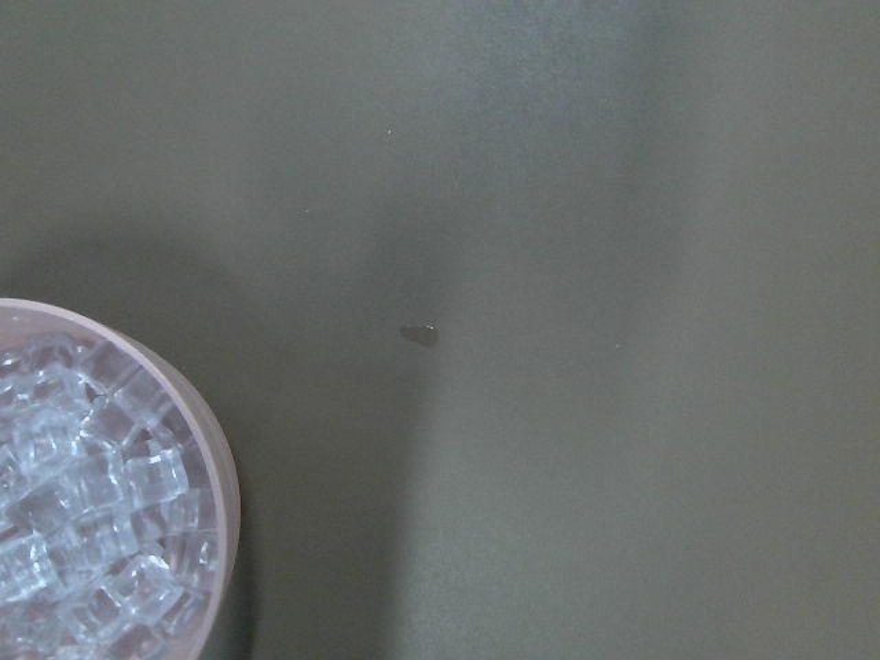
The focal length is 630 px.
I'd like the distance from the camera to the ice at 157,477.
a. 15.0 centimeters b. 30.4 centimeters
b
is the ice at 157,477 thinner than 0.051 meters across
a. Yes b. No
a
